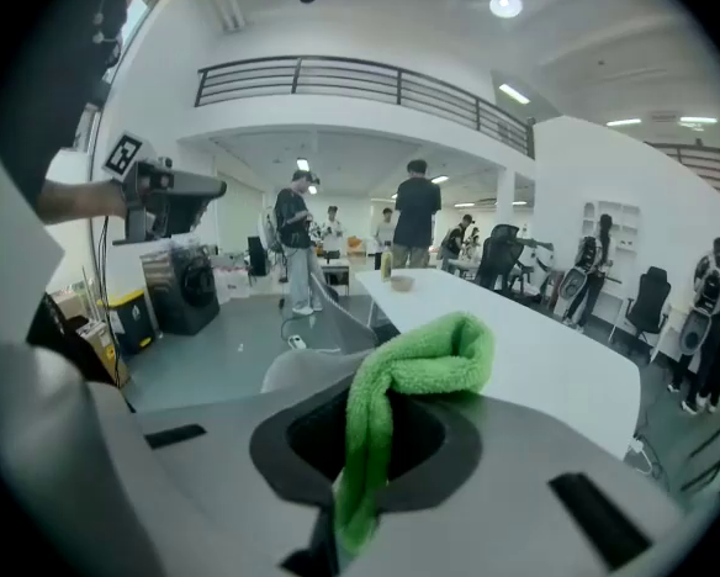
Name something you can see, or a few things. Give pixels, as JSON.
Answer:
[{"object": "green cloth", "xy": [411, 361]}]

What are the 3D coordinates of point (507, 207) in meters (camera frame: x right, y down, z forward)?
(2.507, -1.372, 2.474)

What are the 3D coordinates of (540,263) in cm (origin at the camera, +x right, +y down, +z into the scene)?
(282.8, -37.7, 216.9)

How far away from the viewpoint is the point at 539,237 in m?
2.398

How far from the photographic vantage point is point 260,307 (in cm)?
226.8

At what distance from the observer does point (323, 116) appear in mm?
1711

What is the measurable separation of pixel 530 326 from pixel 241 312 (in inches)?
102.21

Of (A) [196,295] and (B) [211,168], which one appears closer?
(A) [196,295]

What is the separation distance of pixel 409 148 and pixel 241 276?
3505 mm

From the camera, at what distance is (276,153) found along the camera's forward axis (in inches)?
118.81

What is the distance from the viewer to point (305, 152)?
306.7 centimetres

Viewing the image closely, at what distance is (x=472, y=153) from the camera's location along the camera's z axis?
210.5 centimetres

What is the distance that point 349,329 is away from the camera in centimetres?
58.1

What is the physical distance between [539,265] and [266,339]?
383.9cm

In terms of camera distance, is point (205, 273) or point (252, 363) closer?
point (252, 363)

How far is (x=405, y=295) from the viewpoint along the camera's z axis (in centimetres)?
73.7

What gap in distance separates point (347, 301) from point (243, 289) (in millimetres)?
1606

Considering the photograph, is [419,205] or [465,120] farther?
[465,120]
